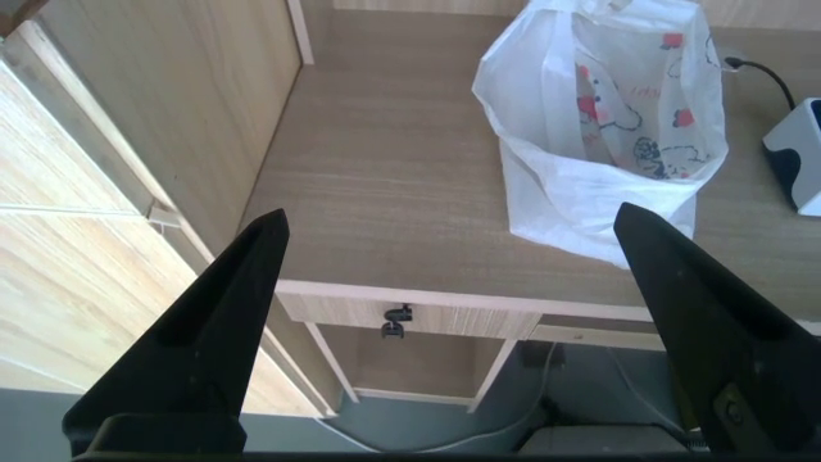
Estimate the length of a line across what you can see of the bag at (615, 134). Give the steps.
Physical size ≈ 19.9 cm
Endpoints: (495, 134), (725, 134)
Size in the image = 725 − 495 = 230 px
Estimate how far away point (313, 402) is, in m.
0.787
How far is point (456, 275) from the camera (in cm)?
39.3
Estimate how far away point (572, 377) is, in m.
1.014
